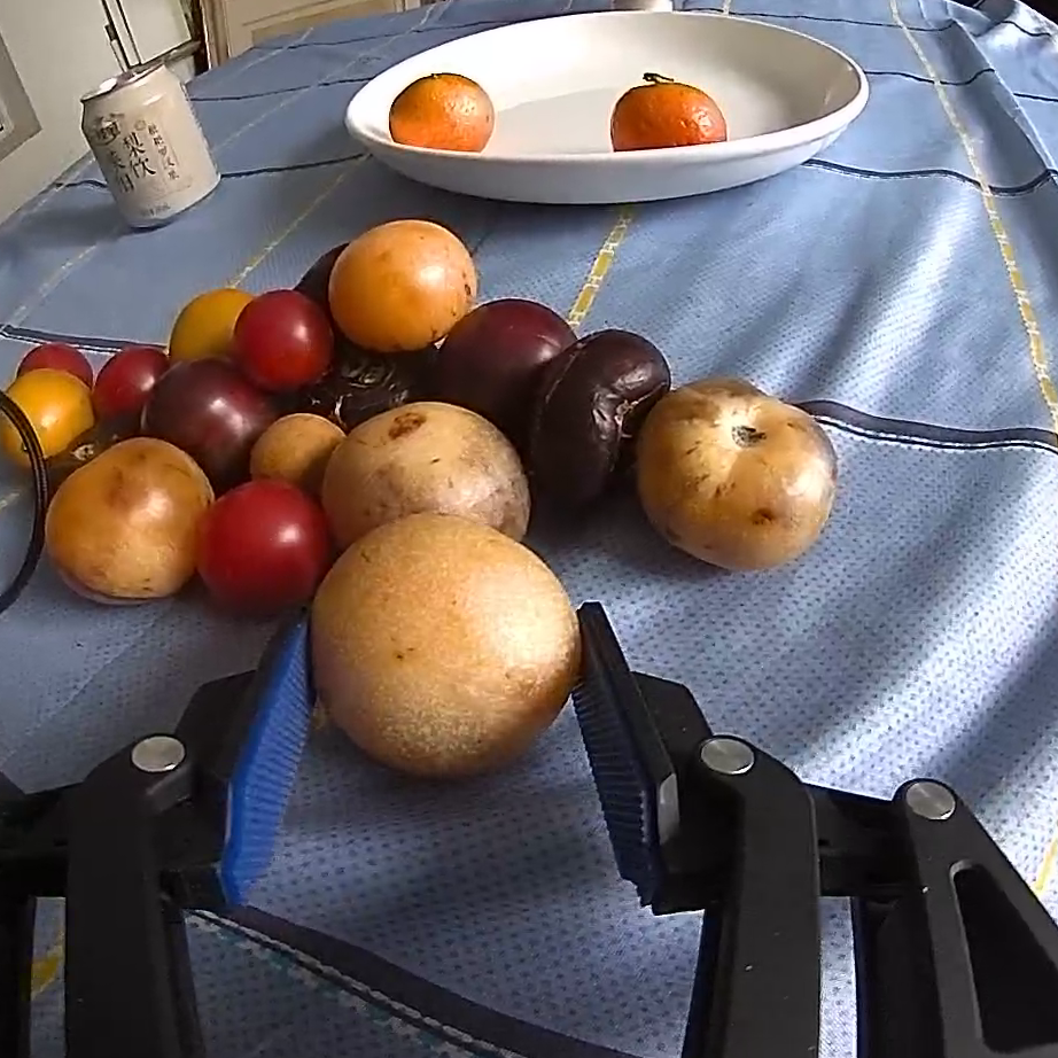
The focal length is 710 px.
Input: Before I do anything, I need to know how wide the brown round fruit at x=438, y=625 is. Report lengths in cm. No need to be exact.
Output: Around 4 centimeters across.
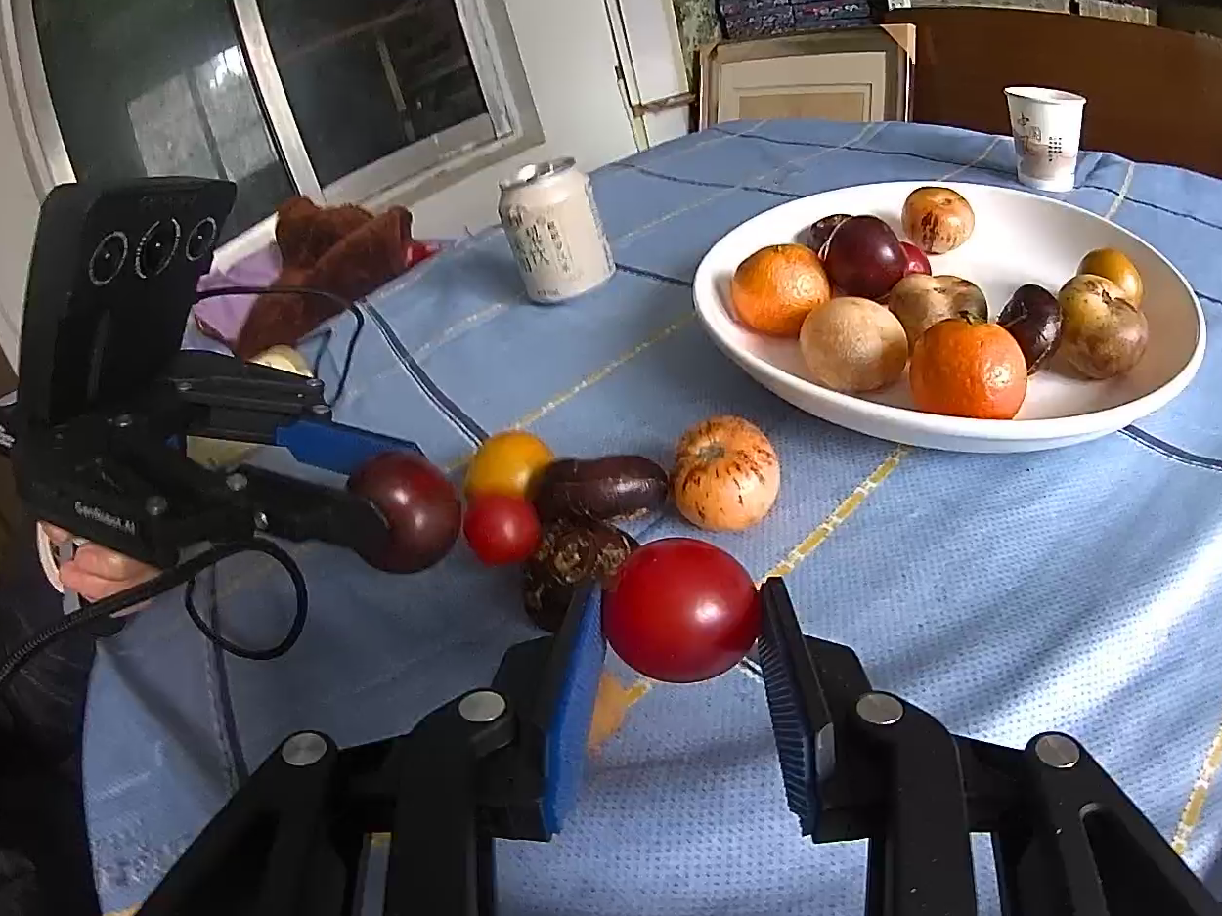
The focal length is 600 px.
Input: Before I do anything, I need to know how wide the red tomato at x=681, y=612 is. Report lengths in cm. No need to be exact.
Output: Around 3 centimeters across.
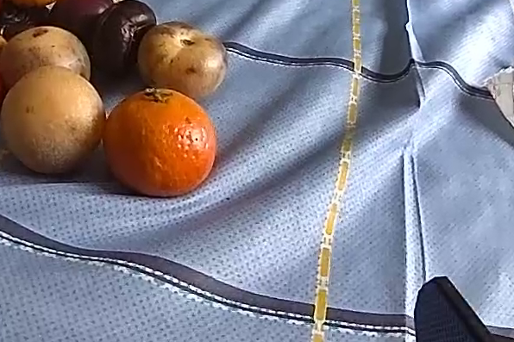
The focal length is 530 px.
Input: Before I do anything, I need to know how wide the speckled tan round fruit at x=54, y=113 is. Report lengths in cm. No need to be exact.
Output: Around 4 centimeters across.
